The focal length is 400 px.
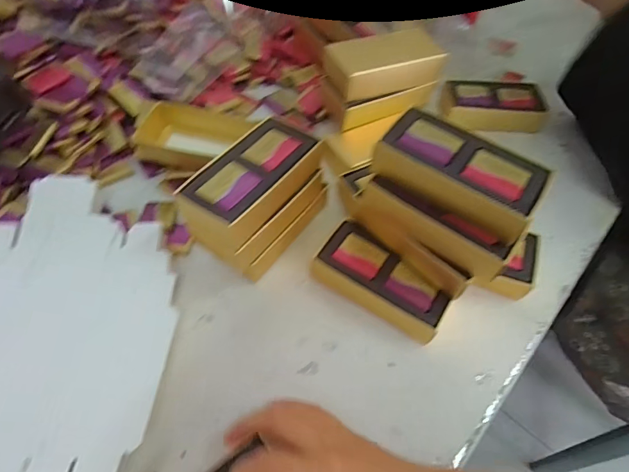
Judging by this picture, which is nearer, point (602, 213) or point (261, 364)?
point (261, 364)

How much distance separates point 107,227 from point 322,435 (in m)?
0.248

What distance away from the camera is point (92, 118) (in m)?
0.423

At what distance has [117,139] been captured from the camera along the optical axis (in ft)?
1.447

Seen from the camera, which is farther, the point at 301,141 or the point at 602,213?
the point at 602,213

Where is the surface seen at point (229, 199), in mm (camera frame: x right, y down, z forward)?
(-62, -26, 296)

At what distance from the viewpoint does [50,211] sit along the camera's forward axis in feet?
1.159

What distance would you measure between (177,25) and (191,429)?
1.430 feet

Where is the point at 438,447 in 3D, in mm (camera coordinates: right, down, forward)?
(89, 153, 290)

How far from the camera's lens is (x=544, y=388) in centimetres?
112.0

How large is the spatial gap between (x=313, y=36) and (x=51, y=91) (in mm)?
306

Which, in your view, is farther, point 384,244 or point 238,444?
point 384,244

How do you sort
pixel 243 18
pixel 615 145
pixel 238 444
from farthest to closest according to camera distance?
1. pixel 243 18
2. pixel 615 145
3. pixel 238 444

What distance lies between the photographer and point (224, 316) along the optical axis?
1.122 ft

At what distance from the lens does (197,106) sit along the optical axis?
1.543ft

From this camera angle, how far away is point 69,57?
18.07 inches

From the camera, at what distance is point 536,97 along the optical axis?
1.564 feet

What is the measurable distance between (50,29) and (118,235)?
0.927ft

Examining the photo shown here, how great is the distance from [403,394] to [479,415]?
0.189ft

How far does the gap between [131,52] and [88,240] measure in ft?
0.882

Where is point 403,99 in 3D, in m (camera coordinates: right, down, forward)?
(0.093, -0.143, 0.421)

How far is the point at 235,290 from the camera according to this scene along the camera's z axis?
356mm

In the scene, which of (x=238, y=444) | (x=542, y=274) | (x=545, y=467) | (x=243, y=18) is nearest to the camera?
(x=238, y=444)
